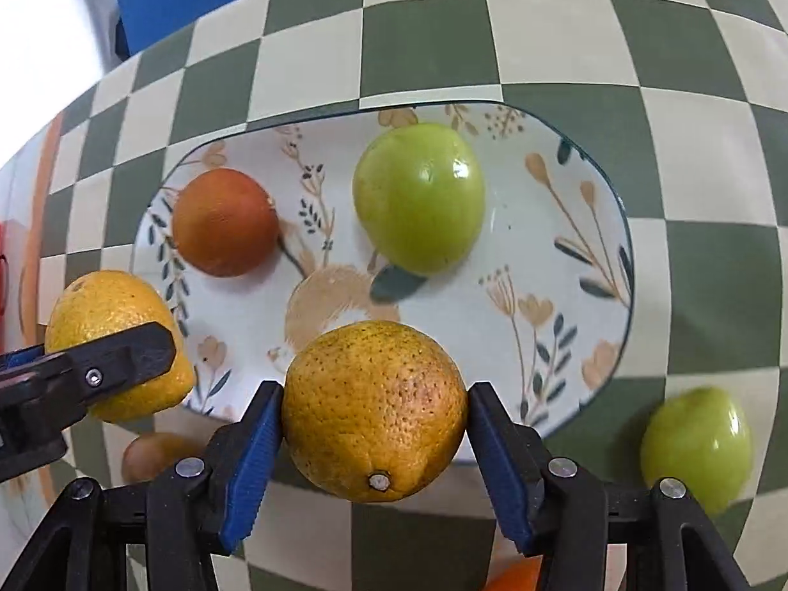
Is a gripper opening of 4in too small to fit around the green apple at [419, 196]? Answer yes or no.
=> No.
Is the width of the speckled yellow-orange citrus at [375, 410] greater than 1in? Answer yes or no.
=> Yes.
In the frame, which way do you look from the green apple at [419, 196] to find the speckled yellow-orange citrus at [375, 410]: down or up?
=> down
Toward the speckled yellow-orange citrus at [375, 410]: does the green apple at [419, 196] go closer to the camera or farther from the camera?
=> closer
